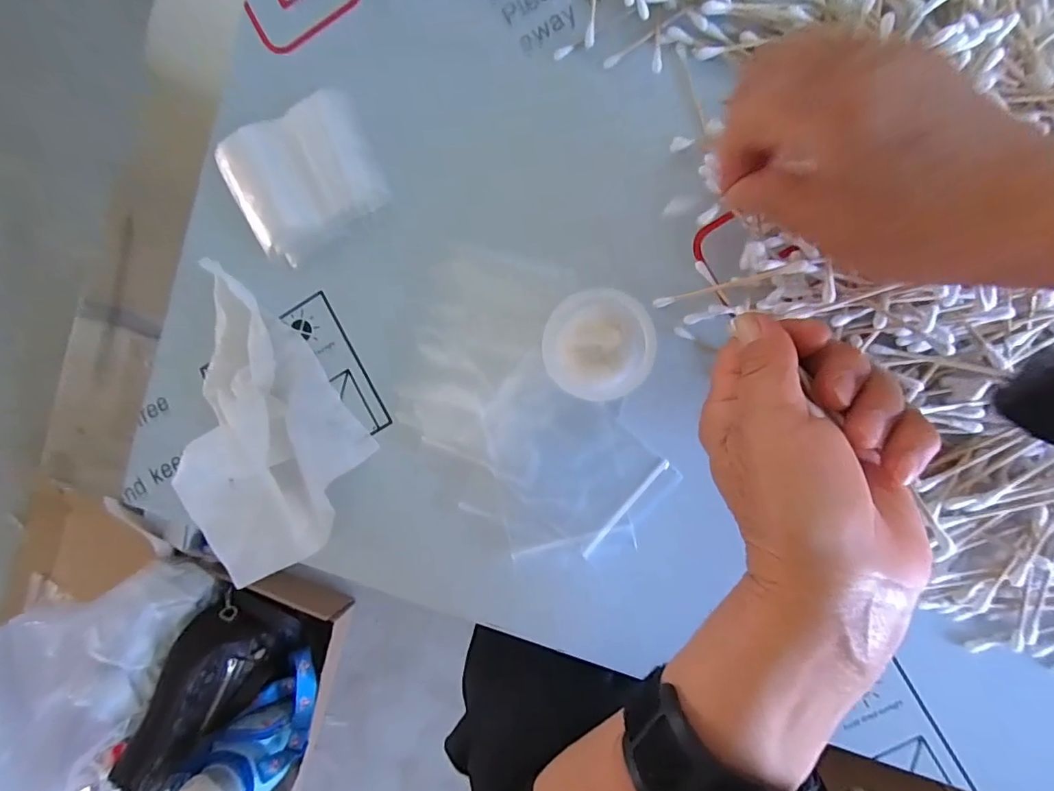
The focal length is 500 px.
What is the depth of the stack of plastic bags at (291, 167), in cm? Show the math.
Opposite edges: (232, 132), (299, 265)
Physical size ≈ 8.7 cm
Size in pixels = √((299 − 232)² + (265 − 132)²) = 149 px
Depth = focal length × physical size ÷ size in pixels = 500 × 8.7 ÷ 149 = 29.2 cm
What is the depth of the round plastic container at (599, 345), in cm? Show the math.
Opposite edges: (541, 345), (656, 345)
Physical size ≈ 6.1 cm
Size in pixels = 656 − 541 = 115 px
Depth = focal length × physical size ÷ size in pixels = 500 × 6.1 ÷ 115 = 26.5 cm
